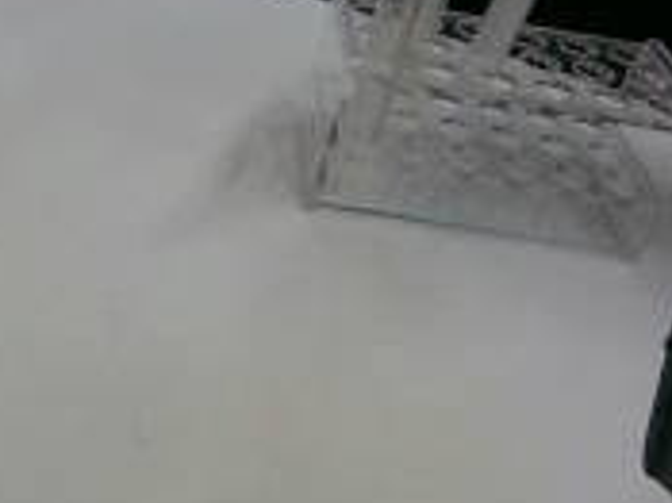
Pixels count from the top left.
| depth to pixel [508, 428] | 12 in |
| pixel [589, 270] depth estimate | 16 in |
| pixel [443, 140] depth estimate | 15 in |
| distance from camera to pixel [40, 443] | 10 in |
| farther item, pixel [570, 140] vs pixel [51, 320] | pixel [570, 140] |
